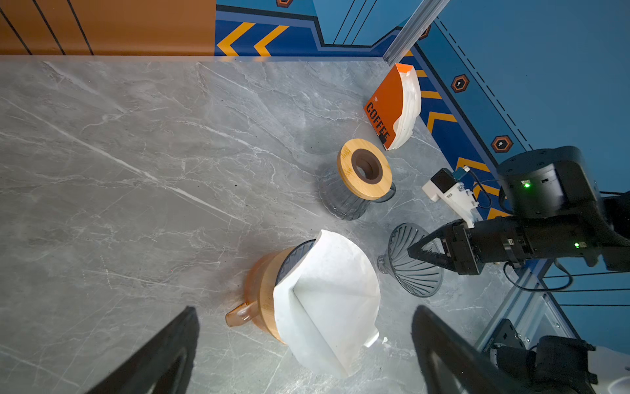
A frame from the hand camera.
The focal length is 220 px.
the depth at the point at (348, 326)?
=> 20.1 cm
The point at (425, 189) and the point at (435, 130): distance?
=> 46.2 cm
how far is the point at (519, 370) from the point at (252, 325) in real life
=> 48.0 cm
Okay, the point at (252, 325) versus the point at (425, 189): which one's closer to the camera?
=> The point at (252, 325)
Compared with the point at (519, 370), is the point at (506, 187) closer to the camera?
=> Yes
